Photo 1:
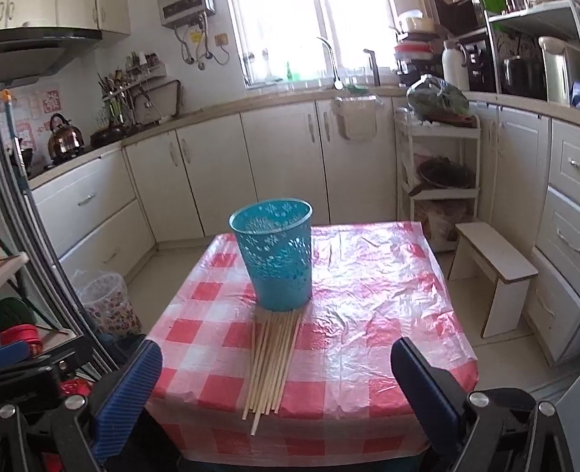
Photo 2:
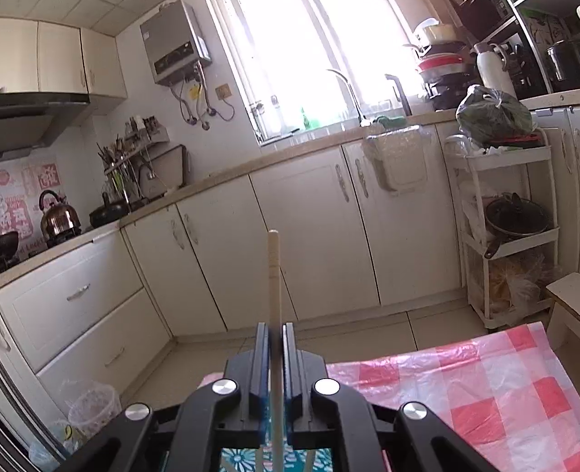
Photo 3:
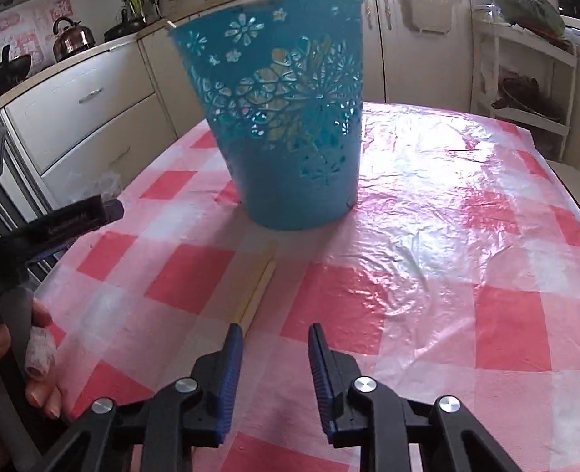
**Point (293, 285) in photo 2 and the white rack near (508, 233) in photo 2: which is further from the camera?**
point (293, 285) in photo 2

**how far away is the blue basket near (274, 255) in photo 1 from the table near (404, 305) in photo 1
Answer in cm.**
22.7

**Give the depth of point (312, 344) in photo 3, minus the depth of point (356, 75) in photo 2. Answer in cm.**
-128.2

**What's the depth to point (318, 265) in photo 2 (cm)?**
110.8

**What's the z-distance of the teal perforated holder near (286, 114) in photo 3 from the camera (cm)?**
14.3

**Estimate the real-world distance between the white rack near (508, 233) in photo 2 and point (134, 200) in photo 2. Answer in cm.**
195.3

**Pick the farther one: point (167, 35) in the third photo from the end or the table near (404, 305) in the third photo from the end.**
point (167, 35) in the third photo from the end

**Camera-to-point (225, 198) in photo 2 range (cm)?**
110.9

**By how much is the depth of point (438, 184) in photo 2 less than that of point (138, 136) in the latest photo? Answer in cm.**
26.4

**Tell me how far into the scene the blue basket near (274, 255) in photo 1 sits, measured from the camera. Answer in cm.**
39.9

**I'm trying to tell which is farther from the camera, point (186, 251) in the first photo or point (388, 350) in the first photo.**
point (186, 251) in the first photo

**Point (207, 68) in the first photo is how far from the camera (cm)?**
162.5

